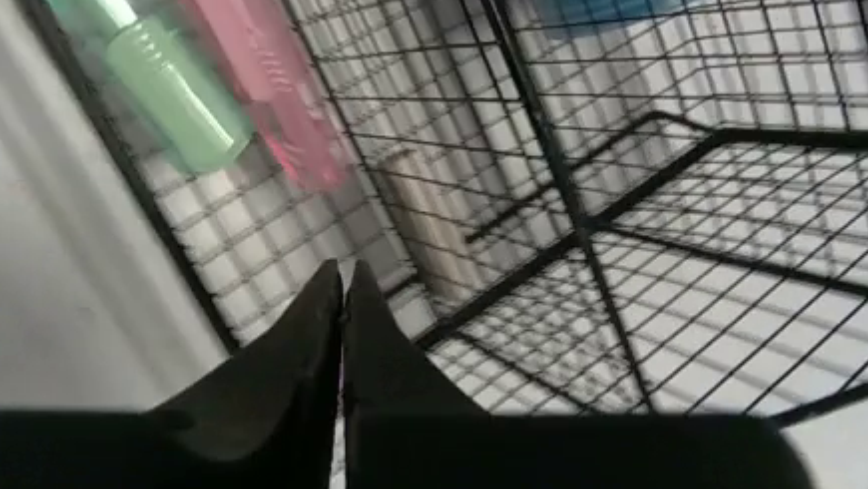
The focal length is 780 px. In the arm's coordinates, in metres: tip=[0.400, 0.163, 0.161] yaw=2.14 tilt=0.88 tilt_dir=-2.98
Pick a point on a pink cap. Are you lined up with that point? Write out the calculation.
Pink cap: at (238, 10)
Going straight down, the gripper lands at: (179, 198)
Offset right in the picture ≈ 0.009 m
Offset up in the picture ≈ 0.062 m
Picture right, in the arm's axes = (cos(yaw), sin(yaw)) = (cos(2.14), sin(2.14)) = (-0.539, 0.842)
Picture up, in the arm's axes = (-sin(yaw), cos(yaw)) = (-0.842, -0.539)
Move = offset right × picture right + offset up × picture up = 0.009 × (-0.539, 0.842) + 0.062 × (-0.842, -0.539) = (-0.057, -0.026) m
Target = tip + move = (0.400, 0.163) + (-0.057, -0.026) = (0.343, 0.137) m
Length of the move = √((-0.057)² + (-0.026)²) = 0.063 m
Lined up (within 0.02 m)? 0.063 ≥ 0.02, so no
